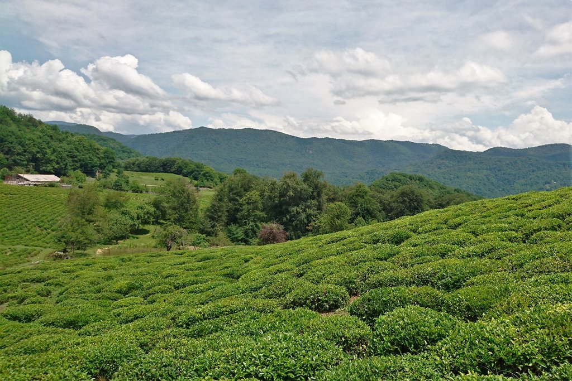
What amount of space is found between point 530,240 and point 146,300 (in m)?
20.7

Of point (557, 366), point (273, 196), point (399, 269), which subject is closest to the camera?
point (557, 366)

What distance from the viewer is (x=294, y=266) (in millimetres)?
17750

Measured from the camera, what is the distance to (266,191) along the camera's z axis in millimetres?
76438

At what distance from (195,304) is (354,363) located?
9.72 meters

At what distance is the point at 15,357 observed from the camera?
912cm

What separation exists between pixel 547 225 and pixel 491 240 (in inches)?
112

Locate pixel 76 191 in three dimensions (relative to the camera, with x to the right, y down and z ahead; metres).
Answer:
(-56.79, 0.15, 74.44)

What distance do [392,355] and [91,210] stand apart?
82.6 meters

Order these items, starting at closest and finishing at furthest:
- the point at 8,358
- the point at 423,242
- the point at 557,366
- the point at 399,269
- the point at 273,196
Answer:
the point at 557,366
the point at 8,358
the point at 399,269
the point at 423,242
the point at 273,196

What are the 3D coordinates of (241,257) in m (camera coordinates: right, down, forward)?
(-4.14, 6.31, 25.58)

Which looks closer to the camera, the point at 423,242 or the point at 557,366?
the point at 557,366

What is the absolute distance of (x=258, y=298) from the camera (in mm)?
12938

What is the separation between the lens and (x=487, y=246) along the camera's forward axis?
13.1 m

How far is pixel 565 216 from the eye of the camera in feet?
46.3

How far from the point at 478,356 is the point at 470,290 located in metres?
3.93

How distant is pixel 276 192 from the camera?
68.6 m

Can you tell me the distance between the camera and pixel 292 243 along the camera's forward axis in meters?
27.8

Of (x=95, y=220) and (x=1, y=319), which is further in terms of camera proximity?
(x=95, y=220)

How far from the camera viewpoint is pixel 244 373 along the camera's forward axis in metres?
6.74

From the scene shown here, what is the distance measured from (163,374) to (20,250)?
7552 cm

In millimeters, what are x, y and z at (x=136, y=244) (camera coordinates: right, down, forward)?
(-41894, 15035, 76875)

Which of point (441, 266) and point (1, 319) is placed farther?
point (1, 319)
